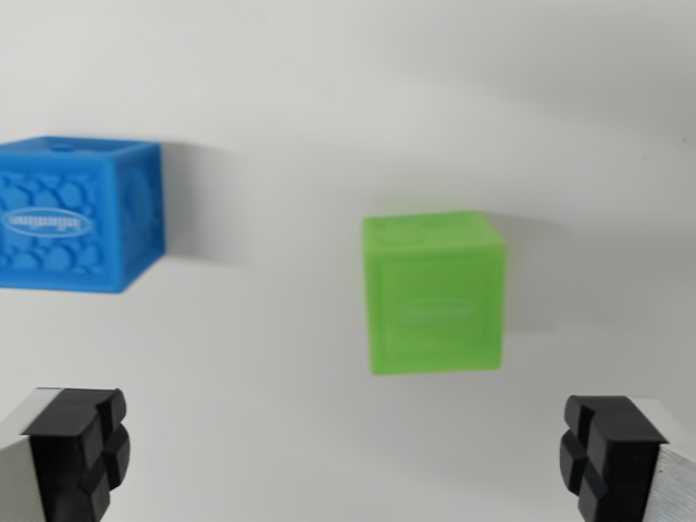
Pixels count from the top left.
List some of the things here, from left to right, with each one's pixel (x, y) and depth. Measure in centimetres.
blue cube: [78, 214]; 20.8 cm
green cube: [435, 283]; 21.2 cm

